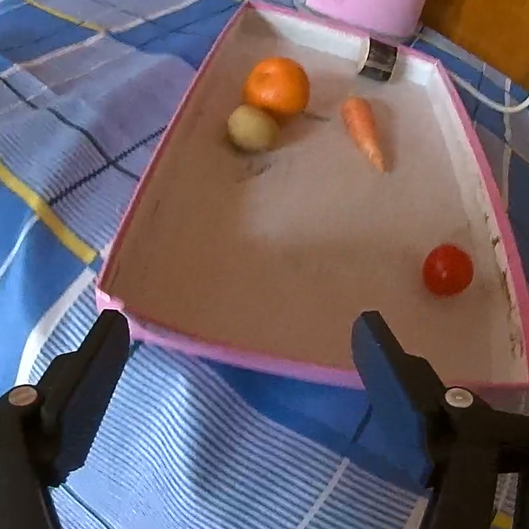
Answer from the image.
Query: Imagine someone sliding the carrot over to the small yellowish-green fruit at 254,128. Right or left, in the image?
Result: Left
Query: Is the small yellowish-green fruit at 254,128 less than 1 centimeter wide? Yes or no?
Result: No
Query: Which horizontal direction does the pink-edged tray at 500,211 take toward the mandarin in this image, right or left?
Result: Left
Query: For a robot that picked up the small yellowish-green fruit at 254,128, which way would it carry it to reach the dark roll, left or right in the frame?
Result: Right
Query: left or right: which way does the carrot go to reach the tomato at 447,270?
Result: Right
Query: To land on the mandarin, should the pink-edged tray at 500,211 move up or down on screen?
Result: Up
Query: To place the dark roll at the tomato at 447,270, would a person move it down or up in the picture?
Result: Down
